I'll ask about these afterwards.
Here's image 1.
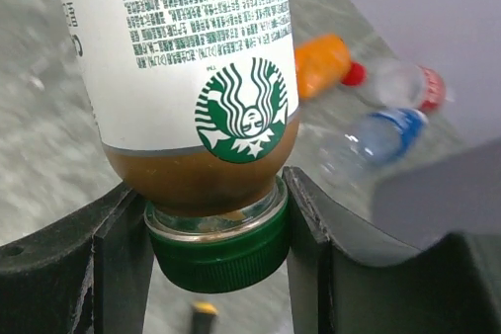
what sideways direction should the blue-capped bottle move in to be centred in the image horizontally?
left

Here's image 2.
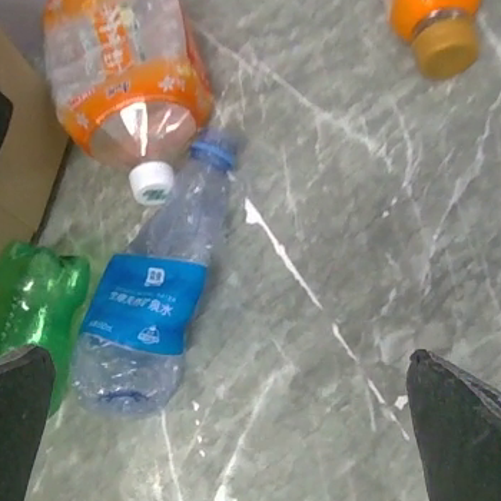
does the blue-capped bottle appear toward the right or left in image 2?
left

